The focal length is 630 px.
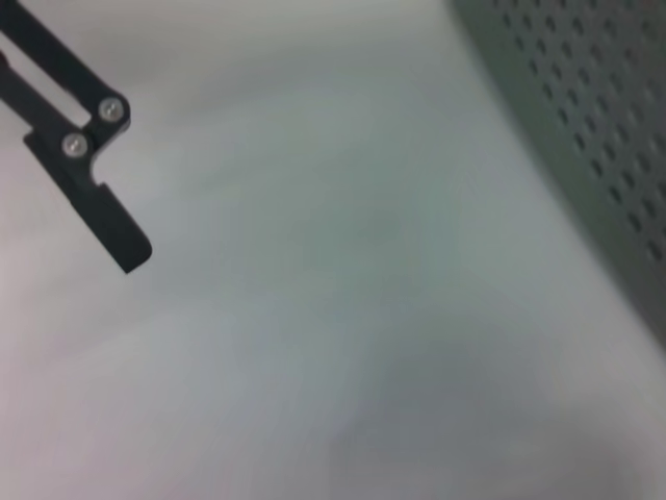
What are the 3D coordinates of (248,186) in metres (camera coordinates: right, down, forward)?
(-0.035, -0.026, 0.244)

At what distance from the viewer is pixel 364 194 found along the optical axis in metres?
0.241

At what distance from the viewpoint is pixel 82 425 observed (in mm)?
214

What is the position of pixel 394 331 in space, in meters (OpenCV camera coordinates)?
(0.020, 0.027, 0.222)

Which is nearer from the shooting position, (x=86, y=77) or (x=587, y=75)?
(x=86, y=77)

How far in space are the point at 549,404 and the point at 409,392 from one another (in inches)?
1.83

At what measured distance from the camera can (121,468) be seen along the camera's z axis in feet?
0.684

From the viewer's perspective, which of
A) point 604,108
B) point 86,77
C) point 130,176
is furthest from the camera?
point 130,176

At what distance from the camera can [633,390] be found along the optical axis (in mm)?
212

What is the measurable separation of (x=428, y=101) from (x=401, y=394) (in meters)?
0.117

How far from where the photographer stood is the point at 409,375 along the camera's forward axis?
0.710ft

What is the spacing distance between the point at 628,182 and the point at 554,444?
8.7 cm

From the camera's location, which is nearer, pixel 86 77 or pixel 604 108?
pixel 86 77

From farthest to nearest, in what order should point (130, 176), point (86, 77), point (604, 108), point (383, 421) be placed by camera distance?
point (130, 176)
point (383, 421)
point (604, 108)
point (86, 77)

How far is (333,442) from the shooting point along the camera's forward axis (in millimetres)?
209

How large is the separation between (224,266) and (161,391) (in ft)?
0.160

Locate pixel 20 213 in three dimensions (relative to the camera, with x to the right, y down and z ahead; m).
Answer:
(-0.121, -0.016, 0.242)

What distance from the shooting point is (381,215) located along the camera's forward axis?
0.780 ft

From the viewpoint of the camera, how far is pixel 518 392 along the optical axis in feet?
0.700

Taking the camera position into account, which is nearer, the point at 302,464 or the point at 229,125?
the point at 302,464

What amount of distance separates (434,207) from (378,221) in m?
0.022

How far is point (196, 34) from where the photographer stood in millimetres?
269

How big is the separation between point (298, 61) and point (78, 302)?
0.128 meters
